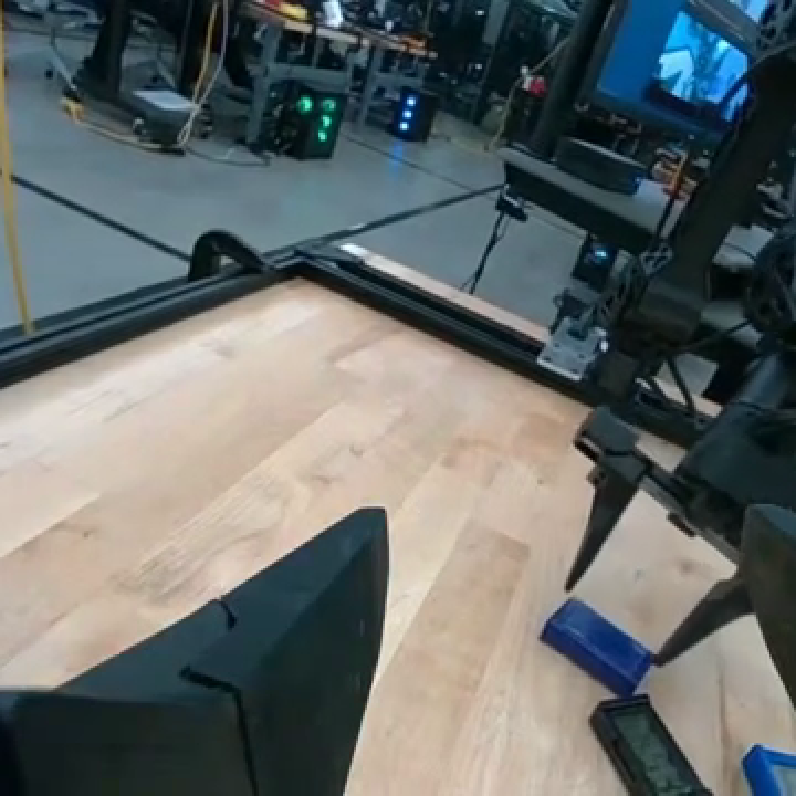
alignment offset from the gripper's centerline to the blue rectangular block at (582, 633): right 4 cm, down 21 cm
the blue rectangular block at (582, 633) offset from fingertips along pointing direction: 25 cm
